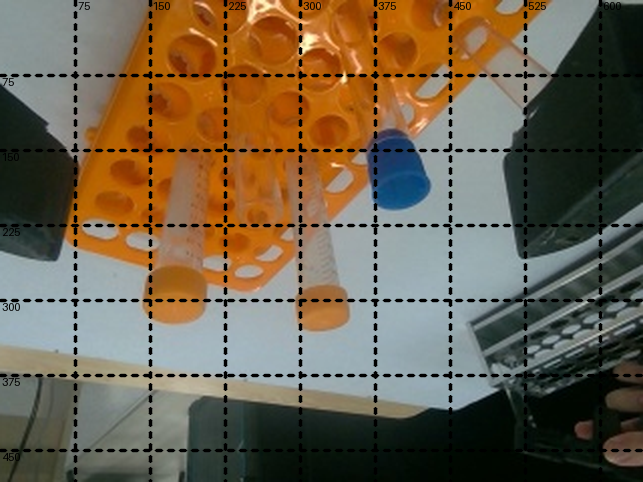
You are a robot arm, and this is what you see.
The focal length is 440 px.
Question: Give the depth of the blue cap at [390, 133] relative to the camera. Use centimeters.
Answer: 12.5 centimeters

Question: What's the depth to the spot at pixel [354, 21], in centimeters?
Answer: 16.4 centimeters

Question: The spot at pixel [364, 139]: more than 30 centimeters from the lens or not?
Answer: nope

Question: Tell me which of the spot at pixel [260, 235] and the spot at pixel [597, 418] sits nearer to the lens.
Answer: the spot at pixel [260, 235]

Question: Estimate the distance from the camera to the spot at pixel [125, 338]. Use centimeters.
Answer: 40.5 centimeters

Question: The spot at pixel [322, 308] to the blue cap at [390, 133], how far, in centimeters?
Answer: 7.1 centimeters

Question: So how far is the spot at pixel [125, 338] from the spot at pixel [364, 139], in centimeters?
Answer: 35.7 centimeters

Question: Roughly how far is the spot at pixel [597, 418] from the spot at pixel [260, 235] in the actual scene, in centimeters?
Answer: 34.5 centimeters

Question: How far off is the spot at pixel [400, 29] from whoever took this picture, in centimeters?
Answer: 16.9 centimeters

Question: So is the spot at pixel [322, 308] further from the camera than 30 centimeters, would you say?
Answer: nope

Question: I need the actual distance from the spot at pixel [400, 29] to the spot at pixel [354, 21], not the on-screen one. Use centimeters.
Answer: 1.9 centimeters

